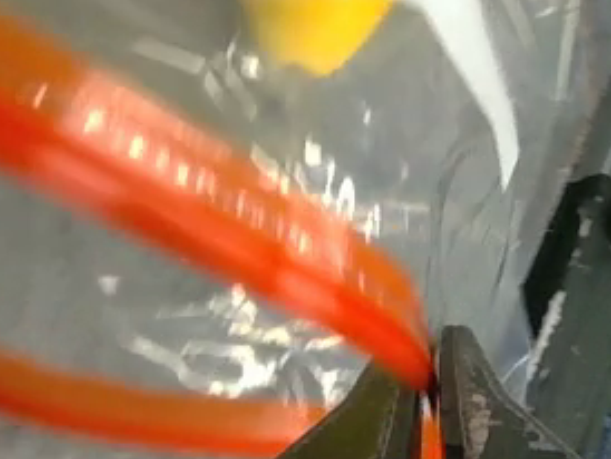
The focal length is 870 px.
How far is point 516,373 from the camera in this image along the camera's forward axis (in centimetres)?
31.6

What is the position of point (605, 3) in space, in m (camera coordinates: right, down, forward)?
(0.152, -0.116, 0.425)

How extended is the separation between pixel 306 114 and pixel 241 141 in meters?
0.027

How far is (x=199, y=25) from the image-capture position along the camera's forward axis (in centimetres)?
23.4

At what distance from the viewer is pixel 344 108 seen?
269 millimetres

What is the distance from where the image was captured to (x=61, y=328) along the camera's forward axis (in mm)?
197

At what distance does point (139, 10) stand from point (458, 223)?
0.442 feet

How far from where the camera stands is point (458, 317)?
0.295m

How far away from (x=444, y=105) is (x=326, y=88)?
5.9 centimetres

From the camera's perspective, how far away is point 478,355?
12.6 centimetres

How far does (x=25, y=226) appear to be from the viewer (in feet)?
0.641

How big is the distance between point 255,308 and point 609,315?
0.201 m

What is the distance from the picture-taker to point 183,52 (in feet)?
0.756

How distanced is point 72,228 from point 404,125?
125mm

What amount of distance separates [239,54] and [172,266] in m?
0.062

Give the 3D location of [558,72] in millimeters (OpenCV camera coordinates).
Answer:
(113, -70, 377)

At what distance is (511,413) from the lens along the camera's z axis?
10.1 centimetres

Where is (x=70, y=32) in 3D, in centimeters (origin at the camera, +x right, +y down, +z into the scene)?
(-5.3, -4.5, 20.8)
